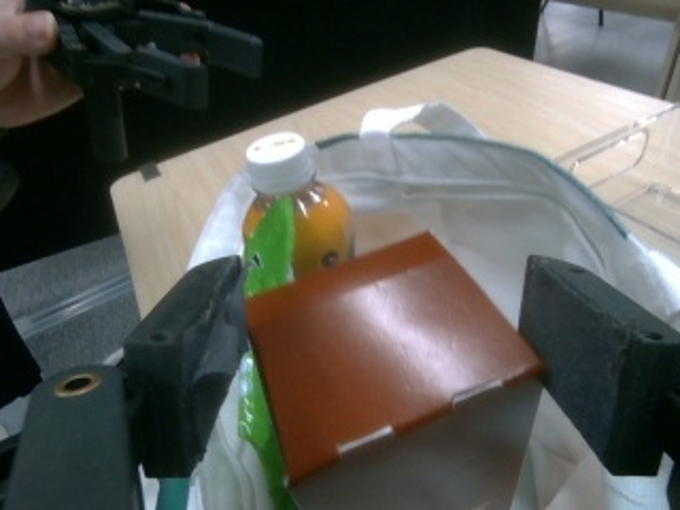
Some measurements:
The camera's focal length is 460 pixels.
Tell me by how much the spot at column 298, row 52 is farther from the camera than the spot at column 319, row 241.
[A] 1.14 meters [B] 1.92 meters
A
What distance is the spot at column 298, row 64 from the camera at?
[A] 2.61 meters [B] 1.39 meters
B
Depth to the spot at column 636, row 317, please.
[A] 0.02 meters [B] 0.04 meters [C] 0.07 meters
C
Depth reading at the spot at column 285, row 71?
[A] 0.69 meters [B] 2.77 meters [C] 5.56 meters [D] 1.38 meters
D
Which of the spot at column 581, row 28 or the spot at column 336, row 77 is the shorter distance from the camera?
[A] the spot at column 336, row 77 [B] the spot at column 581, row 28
A
